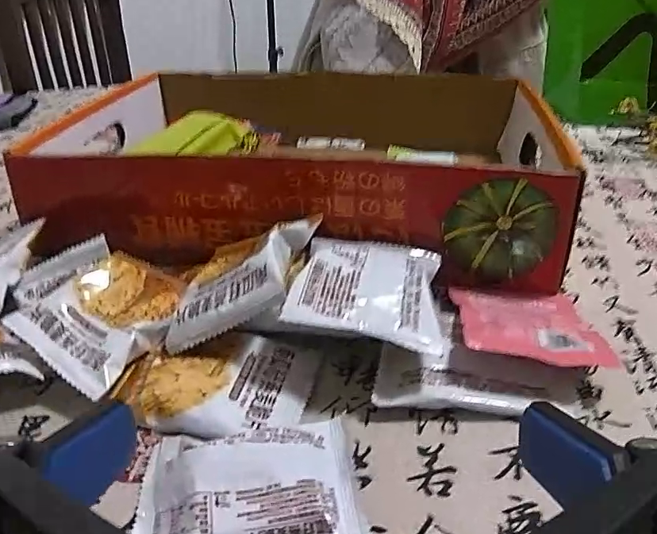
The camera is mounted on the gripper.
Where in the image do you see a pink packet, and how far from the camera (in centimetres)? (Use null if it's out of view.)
x=535, y=330, 24.4 cm
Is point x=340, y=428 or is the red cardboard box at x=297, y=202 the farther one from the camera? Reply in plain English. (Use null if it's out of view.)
That would be the red cardboard box at x=297, y=202.
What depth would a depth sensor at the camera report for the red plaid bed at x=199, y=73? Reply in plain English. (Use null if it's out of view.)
null
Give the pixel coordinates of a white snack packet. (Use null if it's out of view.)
x=254, y=495
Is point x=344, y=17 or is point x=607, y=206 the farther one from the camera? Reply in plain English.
Point x=344, y=17 is deeper.
